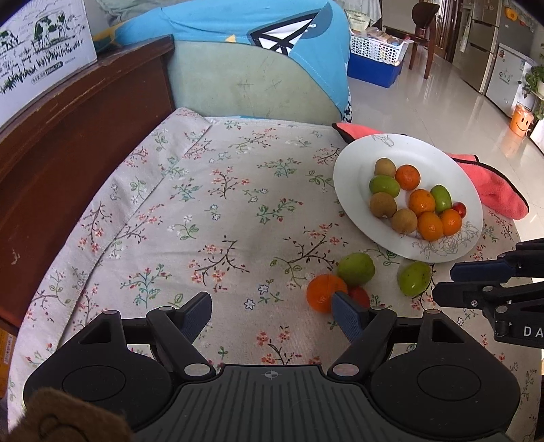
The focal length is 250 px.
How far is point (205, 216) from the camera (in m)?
0.271
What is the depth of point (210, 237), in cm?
25.2
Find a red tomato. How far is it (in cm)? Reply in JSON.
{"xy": [357, 292], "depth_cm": 19.8}
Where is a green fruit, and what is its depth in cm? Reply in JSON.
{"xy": [356, 267], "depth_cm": 20.2}
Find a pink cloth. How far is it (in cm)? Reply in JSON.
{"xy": [482, 172], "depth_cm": 26.5}
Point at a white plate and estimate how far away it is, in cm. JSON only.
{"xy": [354, 168], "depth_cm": 29.7}
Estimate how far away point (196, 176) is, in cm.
31.9
